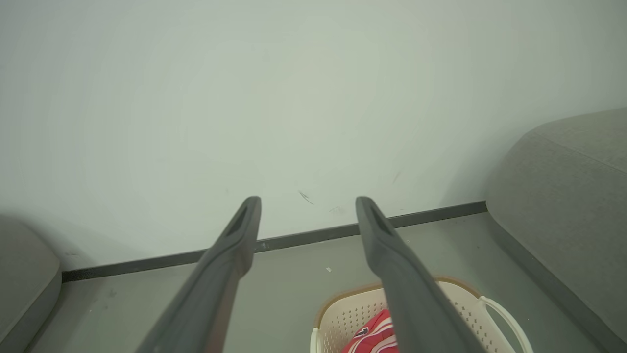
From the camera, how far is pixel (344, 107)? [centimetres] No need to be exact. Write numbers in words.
Fifty-three centimetres
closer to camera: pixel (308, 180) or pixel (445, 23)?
Pixel (445, 23)
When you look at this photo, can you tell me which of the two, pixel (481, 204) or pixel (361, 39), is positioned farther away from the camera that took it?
Pixel (481, 204)
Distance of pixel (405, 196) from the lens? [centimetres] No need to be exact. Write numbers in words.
Sixty-nine centimetres
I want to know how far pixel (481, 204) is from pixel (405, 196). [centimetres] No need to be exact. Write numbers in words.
Twenty-seven centimetres
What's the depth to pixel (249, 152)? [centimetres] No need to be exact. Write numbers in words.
Fifty-six centimetres
